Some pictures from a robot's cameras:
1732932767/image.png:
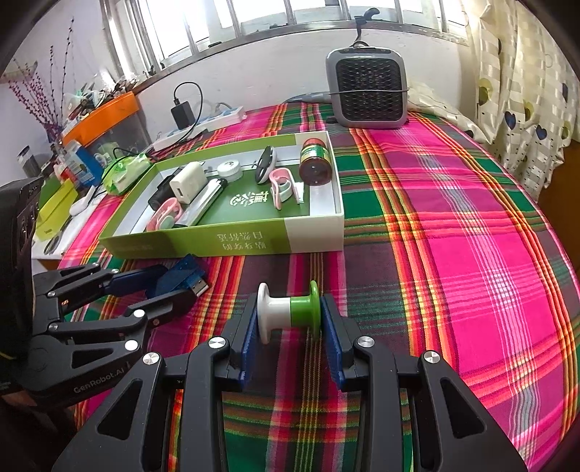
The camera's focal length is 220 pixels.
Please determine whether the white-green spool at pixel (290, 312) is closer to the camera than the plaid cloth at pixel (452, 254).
Yes
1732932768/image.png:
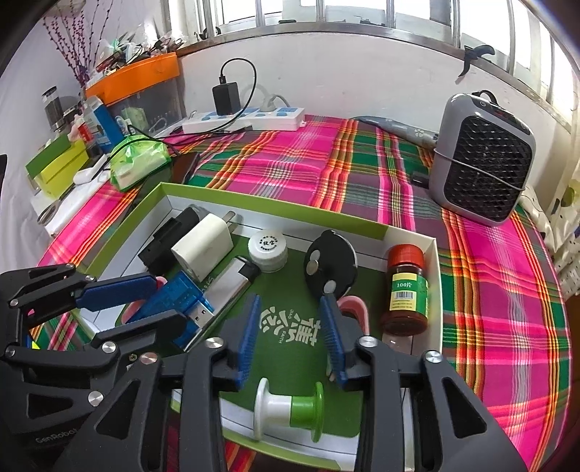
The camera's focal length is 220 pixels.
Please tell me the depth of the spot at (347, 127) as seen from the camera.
Approx. 37 cm
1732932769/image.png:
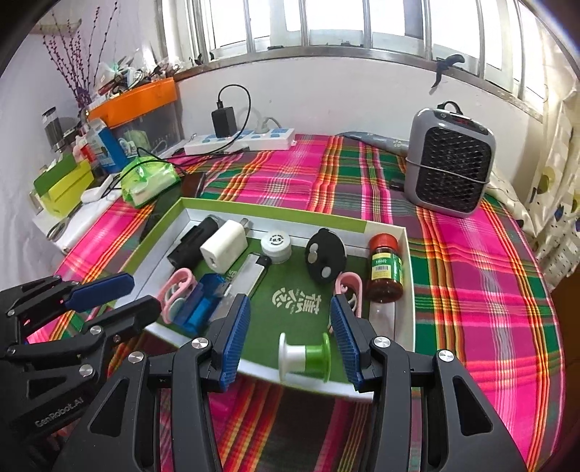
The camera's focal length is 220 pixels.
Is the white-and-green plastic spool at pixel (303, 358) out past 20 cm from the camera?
No
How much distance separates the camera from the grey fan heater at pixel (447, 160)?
Approx. 20 cm
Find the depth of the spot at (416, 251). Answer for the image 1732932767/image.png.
Approx. 14 cm
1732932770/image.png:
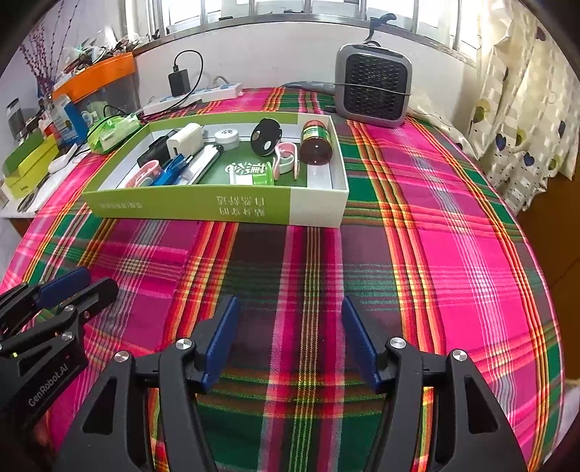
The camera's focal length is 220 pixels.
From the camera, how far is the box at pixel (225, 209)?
Approx. 15 cm
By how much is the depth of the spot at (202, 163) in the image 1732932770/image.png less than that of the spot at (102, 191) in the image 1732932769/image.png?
19 cm
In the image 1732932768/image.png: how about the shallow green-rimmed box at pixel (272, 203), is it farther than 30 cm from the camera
No
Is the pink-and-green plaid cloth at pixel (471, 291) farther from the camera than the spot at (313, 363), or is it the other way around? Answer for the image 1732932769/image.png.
The pink-and-green plaid cloth at pixel (471, 291)
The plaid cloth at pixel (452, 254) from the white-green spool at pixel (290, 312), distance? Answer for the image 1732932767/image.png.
Approx. 13 cm
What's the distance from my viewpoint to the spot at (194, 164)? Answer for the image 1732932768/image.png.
Approx. 28 cm
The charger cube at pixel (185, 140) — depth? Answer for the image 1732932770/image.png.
Approx. 20 cm
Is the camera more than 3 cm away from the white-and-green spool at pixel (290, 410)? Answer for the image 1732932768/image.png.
Yes
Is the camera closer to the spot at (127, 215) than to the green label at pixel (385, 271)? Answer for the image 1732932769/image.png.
No
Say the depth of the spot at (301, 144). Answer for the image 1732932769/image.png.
Approx. 44 cm
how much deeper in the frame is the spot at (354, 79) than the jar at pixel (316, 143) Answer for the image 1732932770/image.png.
Approx. 6 cm
